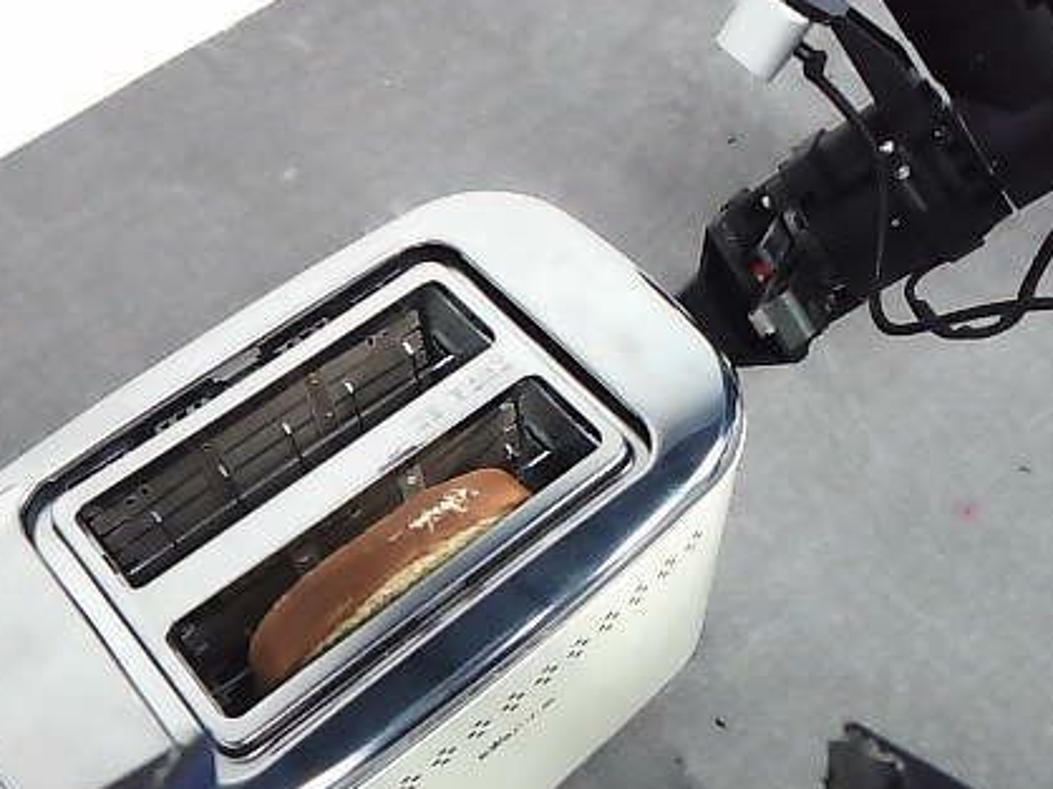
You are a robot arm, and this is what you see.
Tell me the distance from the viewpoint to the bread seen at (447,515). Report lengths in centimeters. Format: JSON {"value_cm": 34.4}
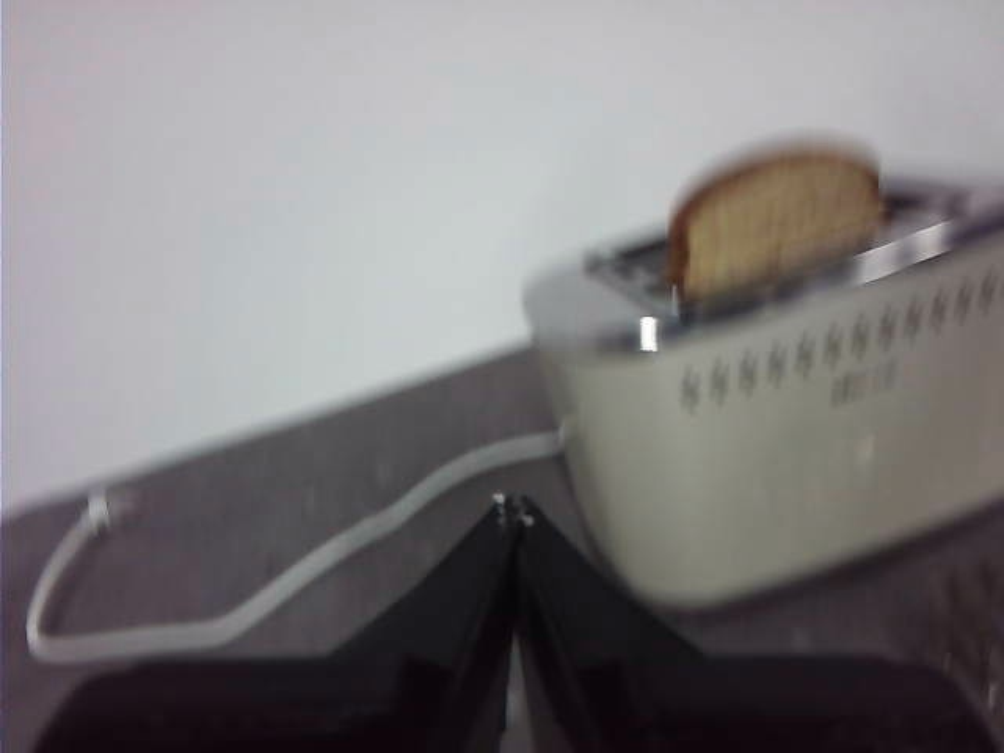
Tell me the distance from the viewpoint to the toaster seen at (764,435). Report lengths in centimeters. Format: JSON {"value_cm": 32.0}
